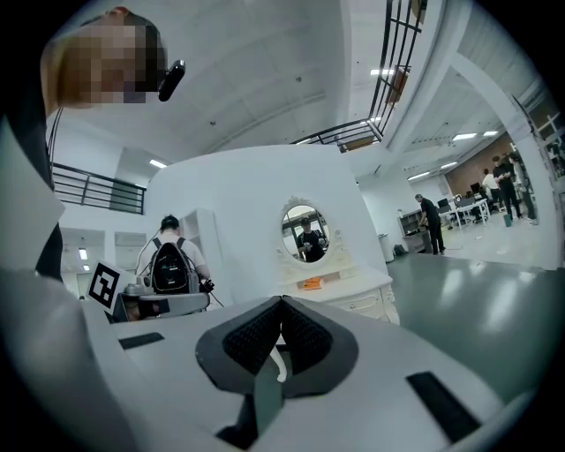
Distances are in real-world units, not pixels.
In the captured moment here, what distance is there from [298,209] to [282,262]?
0.553 m

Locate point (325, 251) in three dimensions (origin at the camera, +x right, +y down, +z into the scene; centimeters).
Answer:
(40.9, 20.5, 122.6)

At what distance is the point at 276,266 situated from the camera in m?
1.323

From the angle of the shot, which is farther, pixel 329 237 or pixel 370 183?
pixel 370 183

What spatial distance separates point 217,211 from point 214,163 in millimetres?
764

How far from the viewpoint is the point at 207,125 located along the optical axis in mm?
3539

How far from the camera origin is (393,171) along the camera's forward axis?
341.6 cm

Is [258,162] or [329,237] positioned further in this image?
[258,162]

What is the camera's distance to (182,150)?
391.3 centimetres

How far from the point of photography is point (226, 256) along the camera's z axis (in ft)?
4.935

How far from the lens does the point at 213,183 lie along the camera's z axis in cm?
167.7

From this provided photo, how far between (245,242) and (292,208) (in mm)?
629

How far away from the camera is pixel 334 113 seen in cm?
385.3

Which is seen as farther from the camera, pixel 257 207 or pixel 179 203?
pixel 179 203

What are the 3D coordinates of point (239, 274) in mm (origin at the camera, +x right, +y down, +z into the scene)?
(-482, 504, 1435)

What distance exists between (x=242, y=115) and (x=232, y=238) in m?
4.697

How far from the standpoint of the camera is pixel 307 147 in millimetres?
1348

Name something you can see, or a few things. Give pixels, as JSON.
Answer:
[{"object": "backpack", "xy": [171, 261]}]
